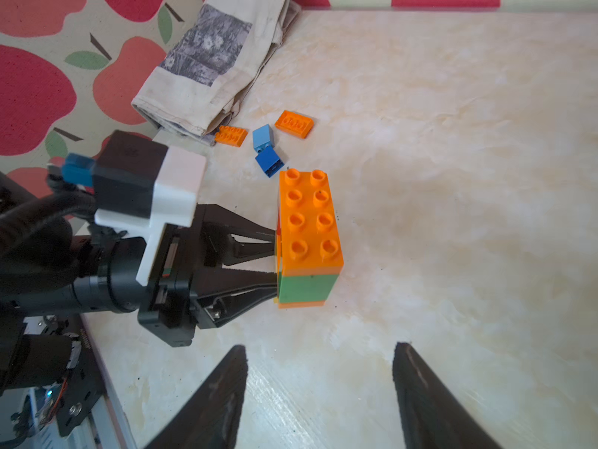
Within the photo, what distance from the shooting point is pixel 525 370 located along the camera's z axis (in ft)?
0.630

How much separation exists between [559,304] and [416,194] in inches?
6.04

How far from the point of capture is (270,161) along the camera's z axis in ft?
1.273

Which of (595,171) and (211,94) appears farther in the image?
(211,94)

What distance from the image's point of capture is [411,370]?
84 millimetres

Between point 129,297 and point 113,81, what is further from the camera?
point 113,81

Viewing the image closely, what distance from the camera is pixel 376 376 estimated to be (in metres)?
0.237

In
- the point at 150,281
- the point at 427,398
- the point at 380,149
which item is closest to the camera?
the point at 427,398

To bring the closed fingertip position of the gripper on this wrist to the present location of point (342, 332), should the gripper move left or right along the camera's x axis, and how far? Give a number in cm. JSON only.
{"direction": "right", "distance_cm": 4.0}

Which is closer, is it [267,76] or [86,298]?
[86,298]

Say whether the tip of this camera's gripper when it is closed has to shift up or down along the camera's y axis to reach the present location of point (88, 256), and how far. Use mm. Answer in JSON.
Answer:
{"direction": "up", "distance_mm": 28}

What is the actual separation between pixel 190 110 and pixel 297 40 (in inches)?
10.02

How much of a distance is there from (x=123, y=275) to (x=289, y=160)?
10.59 inches

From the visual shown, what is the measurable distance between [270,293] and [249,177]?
10.63 inches

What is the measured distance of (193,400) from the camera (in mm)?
73

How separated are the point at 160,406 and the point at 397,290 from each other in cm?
31.6

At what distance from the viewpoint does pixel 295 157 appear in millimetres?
391

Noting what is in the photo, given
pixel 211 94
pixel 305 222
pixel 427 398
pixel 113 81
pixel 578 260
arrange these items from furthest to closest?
pixel 113 81 → pixel 211 94 → pixel 578 260 → pixel 305 222 → pixel 427 398

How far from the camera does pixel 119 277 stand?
0.584ft

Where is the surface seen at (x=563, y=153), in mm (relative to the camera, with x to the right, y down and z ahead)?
(270, -67, 233)

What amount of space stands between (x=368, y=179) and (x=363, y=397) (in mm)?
225

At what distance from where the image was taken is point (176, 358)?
34.6 centimetres

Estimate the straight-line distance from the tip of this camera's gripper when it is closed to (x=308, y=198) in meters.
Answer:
0.074

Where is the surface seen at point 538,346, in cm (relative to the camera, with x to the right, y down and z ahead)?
(19.7, 9.3, 19.3)

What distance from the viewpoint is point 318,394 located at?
25.4cm

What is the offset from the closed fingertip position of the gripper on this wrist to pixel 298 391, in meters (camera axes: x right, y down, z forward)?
(-0.008, 0.111, 0.167)

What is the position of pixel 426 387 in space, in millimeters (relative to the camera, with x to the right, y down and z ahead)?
(39, 45, 74)
